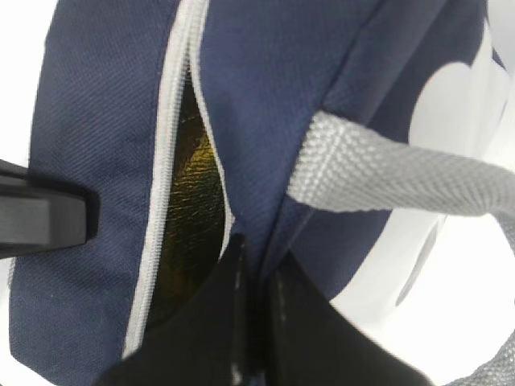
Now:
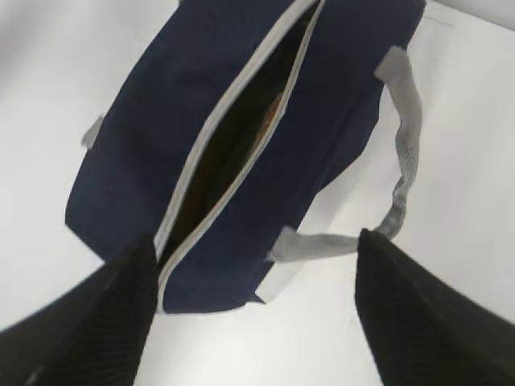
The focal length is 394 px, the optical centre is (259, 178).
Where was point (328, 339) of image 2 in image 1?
out of view
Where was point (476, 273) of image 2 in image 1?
out of view
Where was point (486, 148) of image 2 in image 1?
out of view
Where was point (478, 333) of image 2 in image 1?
on the gripper
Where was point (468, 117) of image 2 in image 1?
out of view
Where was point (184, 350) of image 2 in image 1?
out of view
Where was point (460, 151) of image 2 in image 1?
out of view
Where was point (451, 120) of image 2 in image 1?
out of view
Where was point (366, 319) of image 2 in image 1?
on the gripper
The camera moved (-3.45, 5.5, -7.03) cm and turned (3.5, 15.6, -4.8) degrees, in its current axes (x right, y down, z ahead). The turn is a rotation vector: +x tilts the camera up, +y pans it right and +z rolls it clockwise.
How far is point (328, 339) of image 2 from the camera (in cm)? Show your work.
Match in image 1: out of view, so can't triangulate
Depth ≈ 38.3 cm
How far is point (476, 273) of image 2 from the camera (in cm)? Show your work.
Match in image 1: out of view, so can't triangulate
Depth ≈ 37.2 cm
